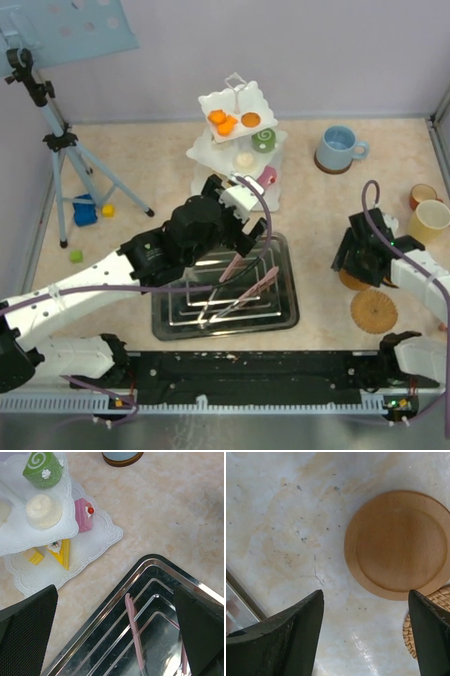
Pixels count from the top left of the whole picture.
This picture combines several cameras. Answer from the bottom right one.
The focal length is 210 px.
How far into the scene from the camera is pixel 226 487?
0.180 metres

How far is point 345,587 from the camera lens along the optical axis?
7.42 inches

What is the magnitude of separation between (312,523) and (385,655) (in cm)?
15.2

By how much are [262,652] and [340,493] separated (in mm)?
121

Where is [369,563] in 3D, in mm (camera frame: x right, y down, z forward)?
(27, 0, 168)

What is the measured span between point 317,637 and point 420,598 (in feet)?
0.223

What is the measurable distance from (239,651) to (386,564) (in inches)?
5.03

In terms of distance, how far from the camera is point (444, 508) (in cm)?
13.4

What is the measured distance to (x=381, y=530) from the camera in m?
0.154

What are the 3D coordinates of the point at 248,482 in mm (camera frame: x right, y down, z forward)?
(-69, -64, 173)

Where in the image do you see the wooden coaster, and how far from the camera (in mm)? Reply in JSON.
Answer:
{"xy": [402, 544], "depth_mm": 153}

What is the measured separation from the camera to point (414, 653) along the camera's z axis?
7.65 inches

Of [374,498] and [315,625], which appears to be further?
[374,498]

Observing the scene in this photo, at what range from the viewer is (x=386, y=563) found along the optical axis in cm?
16.4

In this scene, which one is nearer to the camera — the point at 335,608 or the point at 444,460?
the point at 444,460

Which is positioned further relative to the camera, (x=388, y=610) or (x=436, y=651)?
(x=388, y=610)

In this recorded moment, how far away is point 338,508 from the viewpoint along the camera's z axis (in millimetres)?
160

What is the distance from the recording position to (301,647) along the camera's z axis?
0.331ft
